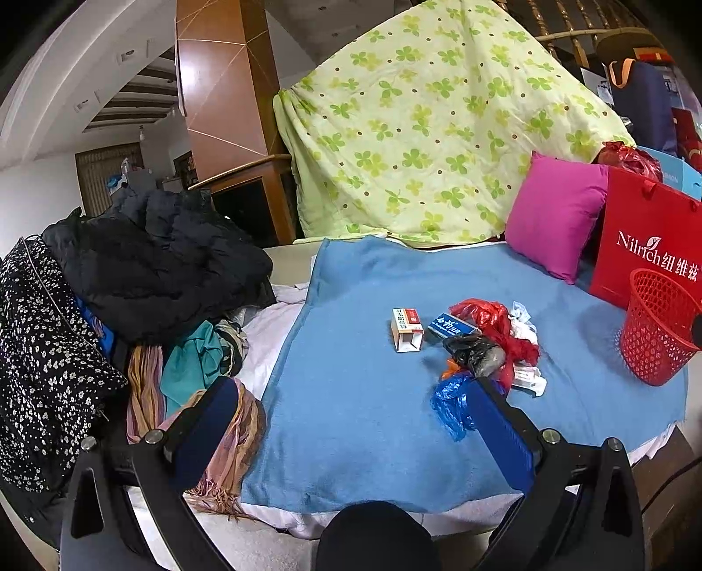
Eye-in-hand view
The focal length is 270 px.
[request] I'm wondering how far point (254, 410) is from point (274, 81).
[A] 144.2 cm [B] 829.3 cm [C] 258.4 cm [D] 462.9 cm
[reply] A
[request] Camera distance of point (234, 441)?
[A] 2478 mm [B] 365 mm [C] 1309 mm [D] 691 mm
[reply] B
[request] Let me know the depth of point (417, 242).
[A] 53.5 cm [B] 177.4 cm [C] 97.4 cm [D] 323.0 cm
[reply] C
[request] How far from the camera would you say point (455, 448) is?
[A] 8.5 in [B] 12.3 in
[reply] B
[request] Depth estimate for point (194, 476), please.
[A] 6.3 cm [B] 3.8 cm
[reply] A
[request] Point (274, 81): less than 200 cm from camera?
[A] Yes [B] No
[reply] A
